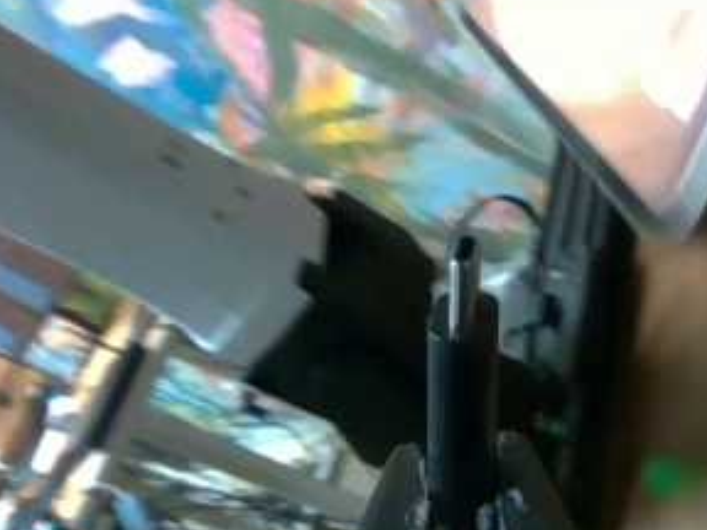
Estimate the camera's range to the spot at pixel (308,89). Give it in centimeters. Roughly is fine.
The depth of the spot at pixel (308,89) is 116 cm.

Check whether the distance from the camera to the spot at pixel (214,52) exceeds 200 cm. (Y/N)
N.

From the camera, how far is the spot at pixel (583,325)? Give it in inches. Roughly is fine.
From the viewpoint of this photo, the spot at pixel (583,325) is 15 in away.

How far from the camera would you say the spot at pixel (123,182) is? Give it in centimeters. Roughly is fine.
From where the picture was taken, the spot at pixel (123,182) is about 28 cm away.

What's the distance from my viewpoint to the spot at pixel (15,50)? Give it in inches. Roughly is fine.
The camera sees the spot at pixel (15,50) at a depth of 11 in.

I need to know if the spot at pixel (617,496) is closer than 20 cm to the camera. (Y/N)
N.

